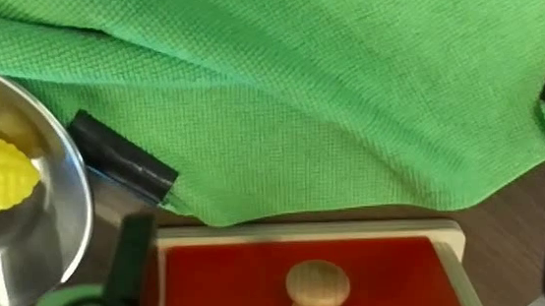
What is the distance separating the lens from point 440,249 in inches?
12.62

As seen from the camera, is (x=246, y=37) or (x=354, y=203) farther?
(x=354, y=203)

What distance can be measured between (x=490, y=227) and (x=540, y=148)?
4.5cm

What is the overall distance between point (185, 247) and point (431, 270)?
106 mm

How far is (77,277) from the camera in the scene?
1.082 feet

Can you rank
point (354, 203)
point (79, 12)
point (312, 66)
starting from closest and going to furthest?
1. point (79, 12)
2. point (312, 66)
3. point (354, 203)

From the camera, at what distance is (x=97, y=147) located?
0.290 metres

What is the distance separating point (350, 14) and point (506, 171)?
9.9 cm

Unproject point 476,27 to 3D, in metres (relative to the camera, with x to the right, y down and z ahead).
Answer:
(0.078, -0.048, 0.282)

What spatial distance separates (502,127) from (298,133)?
8.4 cm

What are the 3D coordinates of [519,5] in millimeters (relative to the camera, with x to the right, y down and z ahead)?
(93, -56, 280)

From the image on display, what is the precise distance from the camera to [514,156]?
30.9 cm

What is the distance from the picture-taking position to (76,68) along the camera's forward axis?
0.248 meters

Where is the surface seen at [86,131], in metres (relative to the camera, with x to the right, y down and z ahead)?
(-0.075, -0.009, 0.287)

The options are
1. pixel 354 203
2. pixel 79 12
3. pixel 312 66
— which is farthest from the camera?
pixel 354 203

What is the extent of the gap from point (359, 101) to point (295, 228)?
0.069 meters

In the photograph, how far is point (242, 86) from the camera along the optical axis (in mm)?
286

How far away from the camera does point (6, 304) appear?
0.312 meters

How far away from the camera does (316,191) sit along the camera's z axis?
0.314 m

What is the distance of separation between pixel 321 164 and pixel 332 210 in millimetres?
28

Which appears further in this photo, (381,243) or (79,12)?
(381,243)

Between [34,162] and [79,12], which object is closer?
[79,12]

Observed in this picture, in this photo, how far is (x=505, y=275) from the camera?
13.70 inches
